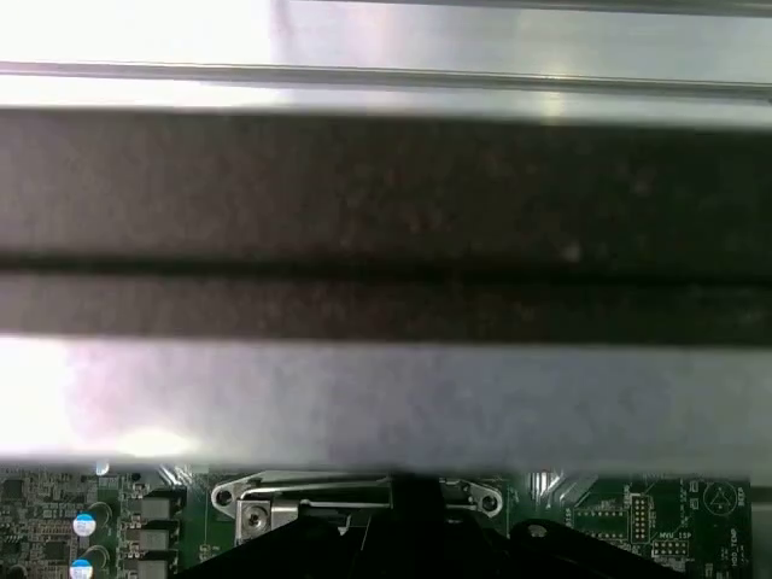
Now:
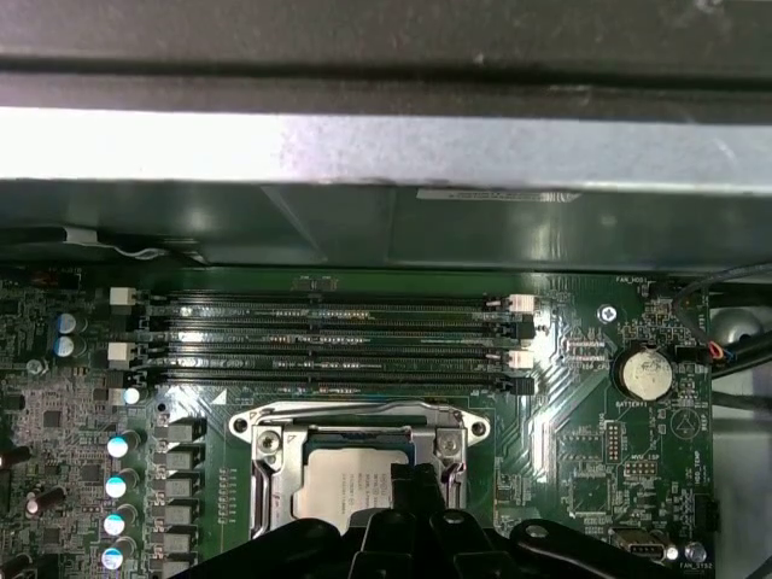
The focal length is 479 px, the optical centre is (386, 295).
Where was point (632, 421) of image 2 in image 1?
[661, 495]
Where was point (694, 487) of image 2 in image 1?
[730, 570]
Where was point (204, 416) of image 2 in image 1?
[183, 487]
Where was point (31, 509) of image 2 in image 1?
out of view
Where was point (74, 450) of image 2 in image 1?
[36, 525]
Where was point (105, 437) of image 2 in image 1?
[72, 509]
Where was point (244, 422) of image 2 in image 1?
[227, 494]
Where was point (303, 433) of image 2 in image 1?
[293, 510]
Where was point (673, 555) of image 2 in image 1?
out of view
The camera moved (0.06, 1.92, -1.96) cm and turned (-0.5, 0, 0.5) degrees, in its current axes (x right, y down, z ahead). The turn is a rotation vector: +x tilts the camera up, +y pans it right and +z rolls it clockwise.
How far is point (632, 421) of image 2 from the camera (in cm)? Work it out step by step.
Match in image 1: (661, 495)
Lens distortion: small
Corrected for the turn = (661, 495) rotated by (0.5, 0, -0.5) degrees = (662, 488)
Shift in y = 488 - 421 = 67 px
Pixels from centre = 488 - 295 = 193 px
Depth = (focal length * move down - pixels from centre * move ahead) / shift = (479 * 1.92 - 193 * (-1.96)) / 67 = (919.68 - (-378.28)) / 67 = 1297.96 / 67 = 19.4 cm
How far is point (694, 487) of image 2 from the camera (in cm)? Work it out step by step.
Match in image 1: (730, 570)
Lens distortion: small
Corrected for the turn = (730, 570) rotated by (0.5, 0, -0.5) degrees = (731, 561)
Shift in y = 561 - 487 = 74 px
Pixels from centre = 561 - 295 = 266 px
Depth = (focal length * move down - pixels from centre * move ahead) / shift = (479 * 1.92 - 266 * (-1.96)) / 74 = (919.68 - (-521.36)) / 74 = 1441.04 / 74 = 19.5 cm
